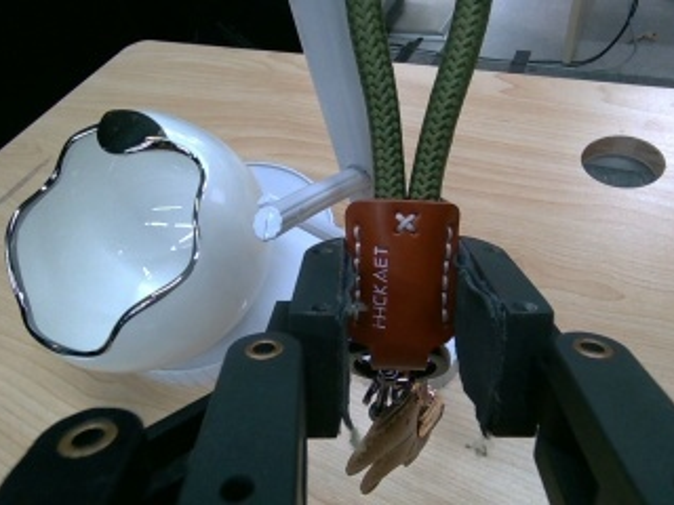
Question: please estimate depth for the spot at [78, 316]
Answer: roughly 10.2 inches

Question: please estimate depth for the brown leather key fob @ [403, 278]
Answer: roughly 3.5 inches

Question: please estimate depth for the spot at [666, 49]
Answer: roughly 52.5 inches

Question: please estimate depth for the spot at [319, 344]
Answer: roughly 2.9 inches

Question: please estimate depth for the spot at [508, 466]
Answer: roughly 8.0 inches

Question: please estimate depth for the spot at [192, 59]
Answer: roughly 19.7 inches

